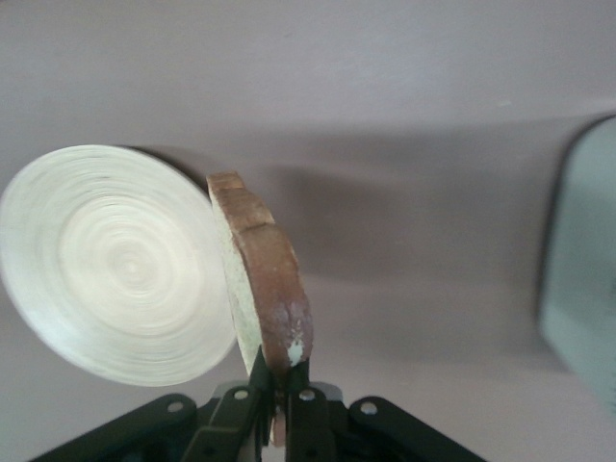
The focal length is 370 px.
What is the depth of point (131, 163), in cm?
37.9
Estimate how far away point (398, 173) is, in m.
0.382
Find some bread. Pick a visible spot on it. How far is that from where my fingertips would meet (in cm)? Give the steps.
Where the fingertips would meet: pixel (285, 368), depth ≈ 16.4 cm
Bread: pixel (270, 308), depth ≈ 13.3 cm
Forward = object depth − fingertip depth = 13.3 − 16.4 = -3.1 cm
Right of the fingertips ≈ -0.3 cm
Down from the fingertips ≈ -3.3 cm
Straight-line distance = √(forward² + right² + down²) = √((-3.1)² + (-0.3)² + (-3.3)²) = 4.5 cm
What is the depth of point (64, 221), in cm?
43.6
